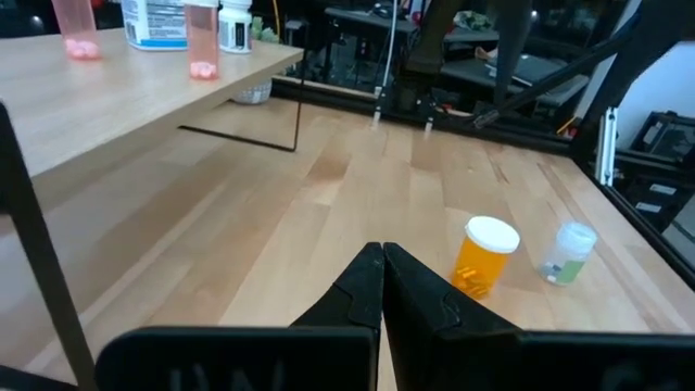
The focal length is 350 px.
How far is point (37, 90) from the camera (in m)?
0.22
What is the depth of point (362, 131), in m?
0.69
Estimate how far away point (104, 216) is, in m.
0.36
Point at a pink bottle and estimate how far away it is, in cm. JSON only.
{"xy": [73, 27], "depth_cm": 28.9}
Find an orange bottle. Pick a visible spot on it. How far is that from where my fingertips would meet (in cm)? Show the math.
Where the fingertips would meet: pixel (383, 260), depth: about 11.0 cm
Orange bottle: pixel (491, 242), depth: about 30.7 cm
Ahead = object depth - fingertip depth = 30.7 - 11.0 = 19.7 cm
Right of the fingertips: about 11.3 cm
Down from the fingertips: about 1.9 cm
Distance = sqrt(ahead^2 + right^2 + down^2) = sqrt(19.7^2 + 11.3^2 + 1.9^2) = 22.8 cm
